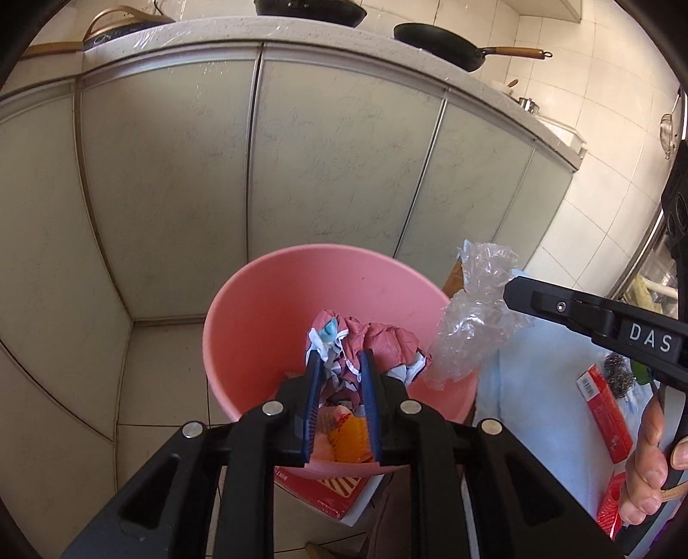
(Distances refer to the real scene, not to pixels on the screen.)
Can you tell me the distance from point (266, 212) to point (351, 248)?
1.082 ft

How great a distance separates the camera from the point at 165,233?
47.6 centimetres

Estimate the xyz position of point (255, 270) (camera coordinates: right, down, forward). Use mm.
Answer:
(-80, -19, 233)

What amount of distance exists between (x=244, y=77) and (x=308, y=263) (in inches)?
14.57

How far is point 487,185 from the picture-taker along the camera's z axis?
0.640 m

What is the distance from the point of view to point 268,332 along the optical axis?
0.933ft

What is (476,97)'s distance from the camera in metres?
0.436

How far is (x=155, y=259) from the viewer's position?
1.662ft

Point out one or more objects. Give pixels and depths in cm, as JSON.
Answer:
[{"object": "pink plastic bin", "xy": [275, 310], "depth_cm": 27.9}]

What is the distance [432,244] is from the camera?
0.744 meters

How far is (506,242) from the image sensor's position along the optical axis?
85.1 cm

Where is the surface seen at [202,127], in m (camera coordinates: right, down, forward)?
(-0.252, -0.296, 0.363)

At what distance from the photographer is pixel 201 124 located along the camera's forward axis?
1.176 feet

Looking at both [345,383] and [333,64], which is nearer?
[345,383]

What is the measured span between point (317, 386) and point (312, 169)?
49.4 cm

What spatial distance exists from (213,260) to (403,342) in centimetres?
55.5

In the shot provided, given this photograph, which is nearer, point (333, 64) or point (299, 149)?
point (333, 64)

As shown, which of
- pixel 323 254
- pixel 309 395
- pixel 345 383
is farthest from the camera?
pixel 323 254
